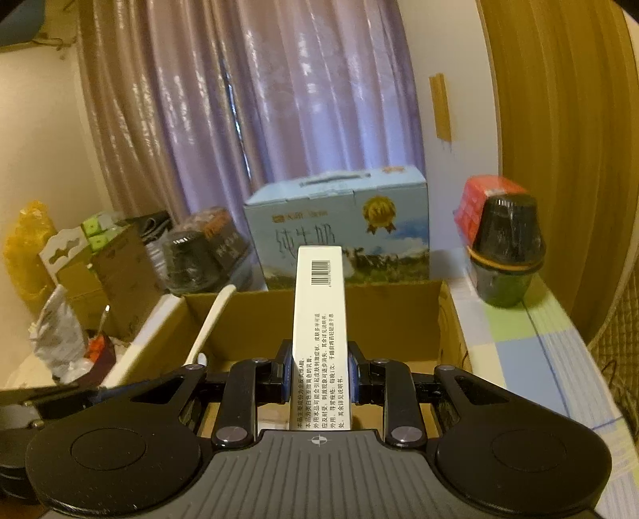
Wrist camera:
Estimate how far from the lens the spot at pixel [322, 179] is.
Maybe 46.4 cm.
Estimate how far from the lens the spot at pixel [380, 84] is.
Maybe 107.8 cm.
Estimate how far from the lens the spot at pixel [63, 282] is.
Maybe 89.7 cm.
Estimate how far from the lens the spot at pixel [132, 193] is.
Maybe 155.3 cm.
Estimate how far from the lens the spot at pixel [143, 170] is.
Maybe 144.8 cm.
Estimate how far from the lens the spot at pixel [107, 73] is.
Maybe 111.3 cm.
